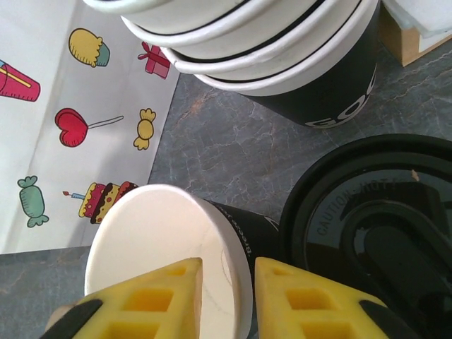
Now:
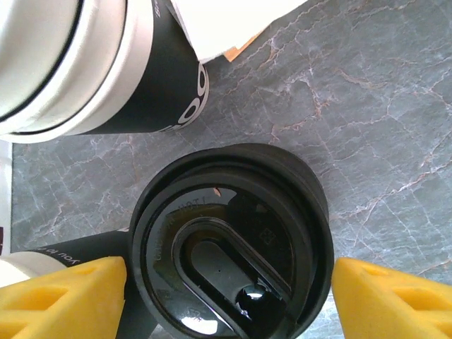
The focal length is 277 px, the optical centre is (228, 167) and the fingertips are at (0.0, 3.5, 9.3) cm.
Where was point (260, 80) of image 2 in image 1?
[438, 89]
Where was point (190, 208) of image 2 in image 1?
[375, 188]
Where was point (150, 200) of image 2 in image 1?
[323, 174]
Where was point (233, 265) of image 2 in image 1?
[422, 263]
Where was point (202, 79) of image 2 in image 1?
[373, 77]
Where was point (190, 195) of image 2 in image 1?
[378, 173]
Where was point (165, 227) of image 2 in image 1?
[339, 201]
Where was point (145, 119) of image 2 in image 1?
[320, 102]
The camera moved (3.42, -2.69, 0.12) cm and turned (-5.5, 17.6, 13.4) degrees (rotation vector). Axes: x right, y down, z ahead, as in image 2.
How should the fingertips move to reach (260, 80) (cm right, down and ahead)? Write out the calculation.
Same point in image 1: (438, 89)
Lens distortion: small
With the camera's turn undone = (438, 89) rotated by (5.5, -17.6, -13.4) degrees = (309, 41)
Shift in x = 309 - 260 = 49 px
Pixels from centre = 309 - 228 = 81 px
Depth = (focal length * move right - pixels from centre * move ahead) / shift = (277 * 3.42 - 81 * 0.12) / 49 = (947.34 - 9.72) / 49 = 937.62 / 49 = 19.1 cm
Right of the camera = (x - centre x) * depth / focal length = (260 - 228) * 19.1 / 277 = 2.2 cm
Down from the camera = (y - centre y) * depth / focal length = (80 - 167) * 19.1 / 277 = -6.0 cm
From the fingertips = (right, down, depth) - fingertips = (2.2, -6.0, 19.1) - (0.0, 3.5, 9.3) = (2.2, -9.5, 9.8) cm
Between the fingers? no
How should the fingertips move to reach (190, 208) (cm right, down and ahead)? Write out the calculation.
Same point in image 1: (375, 188)
Lens distortion: small
With the camera's turn undone = (375, 188) rotated by (5.5, -17.6, -13.4) degrees = (277, 139)
Shift in x = 277 - 190 = 87 px
Pixels from centre = 277 - 228 = 49 px
Depth = (focal length * move right - pixels from centre * move ahead) / shift = (277 * 3.42 - 49 * 0.12) / 87 = (947.34 - 5.88) / 87 = 941.46 / 87 = 10.8 cm
Right of the camera = (x - centre x) * depth / focal length = (190 - 228) * 10.8 / 277 = -1.5 cm
Down from the camera = (y - centre y) * depth / focal length = (208 - 167) * 10.8 / 277 = 1.6 cm
From the fingertips = (right, down, depth) - fingertips = (-1.5, 1.6, 10.8) - (0.0, 3.5, 9.3) = (-1.5, -1.9, 1.5) cm
Between the fingers? no
